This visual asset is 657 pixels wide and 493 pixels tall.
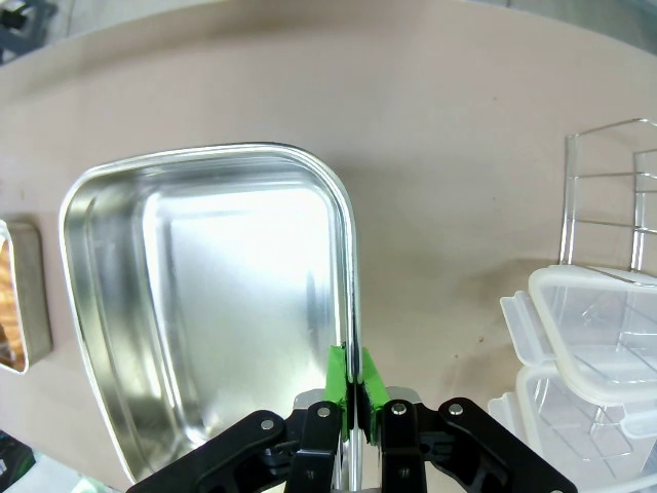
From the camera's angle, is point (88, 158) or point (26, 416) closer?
point (88, 158)

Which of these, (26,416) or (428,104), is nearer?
(428,104)

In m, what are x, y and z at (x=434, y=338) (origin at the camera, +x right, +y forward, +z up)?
(0.092, 0.309, -0.071)

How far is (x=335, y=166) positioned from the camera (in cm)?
29.9

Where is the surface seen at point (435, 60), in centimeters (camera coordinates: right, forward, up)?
(9.0, 27.6, 16.6)

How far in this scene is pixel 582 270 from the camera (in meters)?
0.273

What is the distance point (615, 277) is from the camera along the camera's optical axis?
0.278m

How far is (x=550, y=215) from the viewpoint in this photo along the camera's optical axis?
281 mm

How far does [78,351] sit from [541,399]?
510mm

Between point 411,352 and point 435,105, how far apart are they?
0.212m

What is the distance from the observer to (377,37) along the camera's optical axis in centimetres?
27.9

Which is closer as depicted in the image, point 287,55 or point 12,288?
point 287,55

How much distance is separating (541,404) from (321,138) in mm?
324

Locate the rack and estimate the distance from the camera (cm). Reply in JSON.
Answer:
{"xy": [606, 175], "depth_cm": 26.7}

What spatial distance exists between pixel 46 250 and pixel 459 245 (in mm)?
443

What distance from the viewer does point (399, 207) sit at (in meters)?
0.297

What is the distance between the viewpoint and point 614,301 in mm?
281

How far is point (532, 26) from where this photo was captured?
25.8 cm
